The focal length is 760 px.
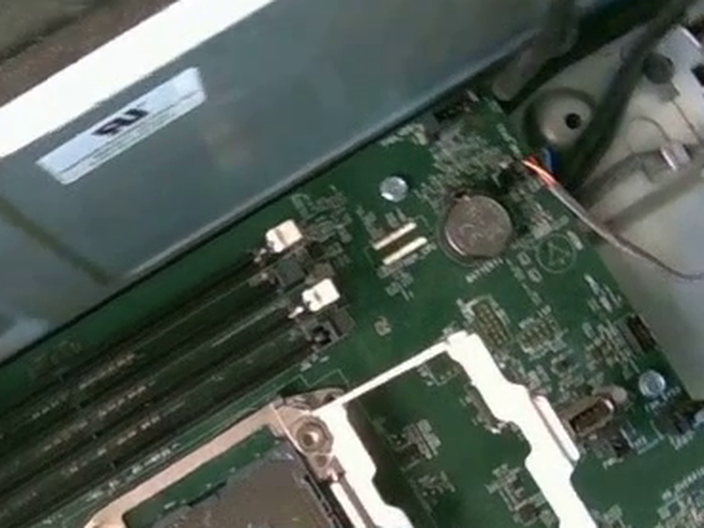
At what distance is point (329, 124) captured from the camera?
0.209 m

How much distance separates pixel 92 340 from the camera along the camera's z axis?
225 mm

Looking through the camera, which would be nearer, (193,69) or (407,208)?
(193,69)

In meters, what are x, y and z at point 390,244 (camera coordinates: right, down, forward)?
(0.012, -0.006, 0.242)

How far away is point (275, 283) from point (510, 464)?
9.1 cm

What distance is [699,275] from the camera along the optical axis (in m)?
0.265

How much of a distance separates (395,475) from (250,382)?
5.3 cm

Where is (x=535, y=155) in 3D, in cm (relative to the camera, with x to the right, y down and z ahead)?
(5.3, -3.2, 23.4)

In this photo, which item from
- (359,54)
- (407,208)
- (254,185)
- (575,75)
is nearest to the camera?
(359,54)

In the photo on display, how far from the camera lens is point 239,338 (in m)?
0.228

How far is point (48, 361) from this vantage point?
8.74 inches

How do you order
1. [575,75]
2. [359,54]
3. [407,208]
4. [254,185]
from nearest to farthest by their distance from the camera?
[359,54]
[254,185]
[407,208]
[575,75]

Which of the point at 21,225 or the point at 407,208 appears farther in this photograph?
the point at 407,208

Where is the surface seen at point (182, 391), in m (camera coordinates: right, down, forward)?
(-0.052, 0.039, 0.223)

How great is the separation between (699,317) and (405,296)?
10.2 centimetres

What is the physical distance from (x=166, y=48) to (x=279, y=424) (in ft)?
0.511

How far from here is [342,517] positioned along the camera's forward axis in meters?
0.222

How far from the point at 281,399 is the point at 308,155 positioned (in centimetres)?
7.3

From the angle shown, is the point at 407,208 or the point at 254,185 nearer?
the point at 254,185

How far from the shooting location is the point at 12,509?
213 mm

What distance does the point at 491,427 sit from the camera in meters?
0.236

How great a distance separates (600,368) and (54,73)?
0.201m

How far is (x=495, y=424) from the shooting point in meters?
0.236
